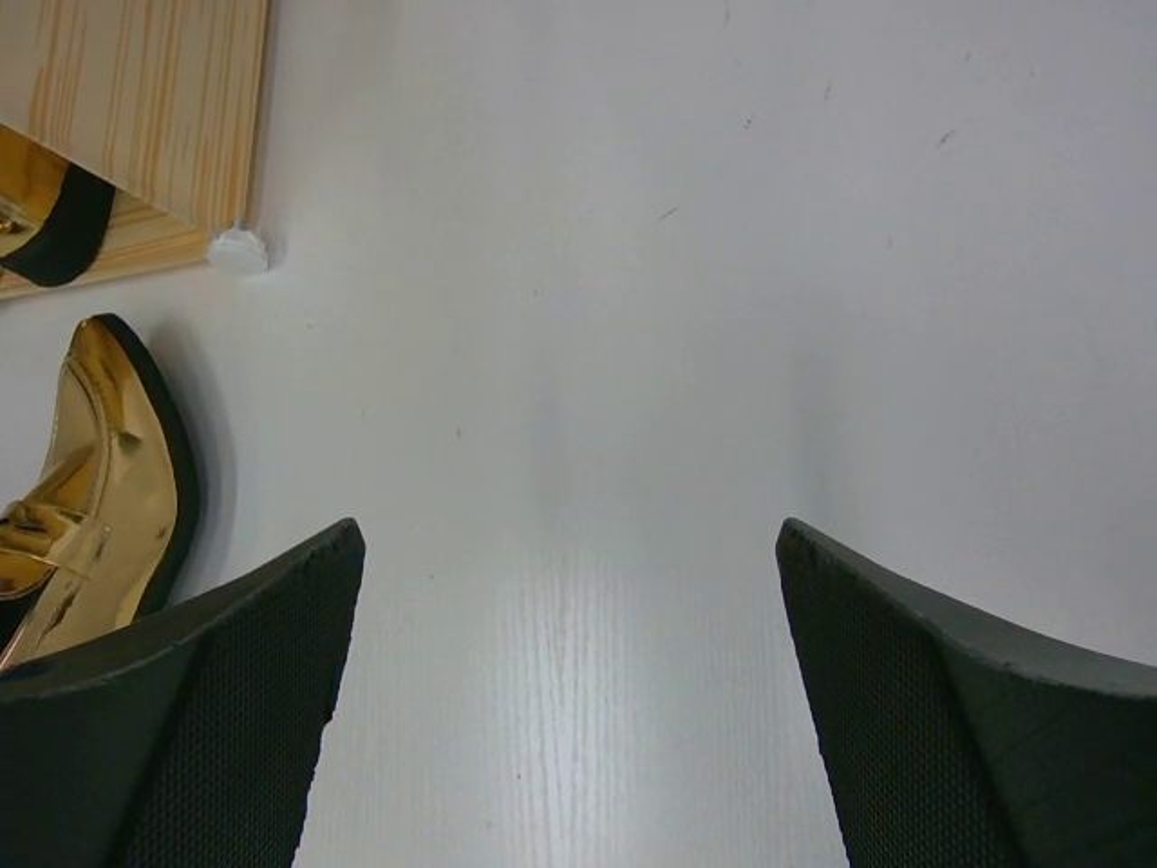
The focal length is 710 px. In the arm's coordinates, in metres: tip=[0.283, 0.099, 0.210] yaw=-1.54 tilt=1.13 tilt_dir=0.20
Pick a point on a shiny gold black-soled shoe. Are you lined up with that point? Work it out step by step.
Shiny gold black-soled shoe: at (94, 547)
Going straight down, the gripper lands at: (711, 571)
Offset right in the image ≈ -0.331 m
Offset up in the image ≈ 0.017 m
Image right, in the arm's axes = (cos(yaw), sin(yaw)) = (cos(-1.54), sin(-1.54)) = (0.031, -1.000)
Image up, in the arm's axes = (-sin(yaw), cos(yaw)) = (1.000, 0.031)
Move = offset right × image right + offset up × image up = -0.331 × (0.031, -1.000) + 0.017 × (1.000, 0.031) = (0.007, 0.332) m
New position = tip + move = (0.283, 0.099) + (0.007, 0.332) = (0.290, 0.431) m
Distance to move = √(0.007² + 0.332²) = 0.332 m
Lined up (within 0.02 m)? 0.332 ≥ 0.02, so no
